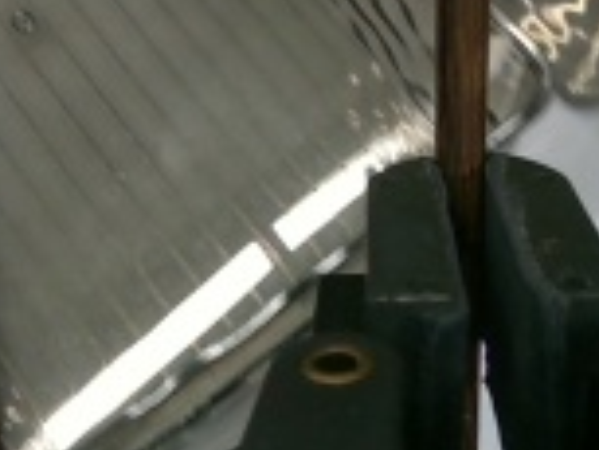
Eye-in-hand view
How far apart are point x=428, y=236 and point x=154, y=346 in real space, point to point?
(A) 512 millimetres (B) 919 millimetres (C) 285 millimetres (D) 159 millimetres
D

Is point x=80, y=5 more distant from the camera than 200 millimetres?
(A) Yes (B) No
A

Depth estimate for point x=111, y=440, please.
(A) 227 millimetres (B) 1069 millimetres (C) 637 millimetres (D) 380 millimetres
A

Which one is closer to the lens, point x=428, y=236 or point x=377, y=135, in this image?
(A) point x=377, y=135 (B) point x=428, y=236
B

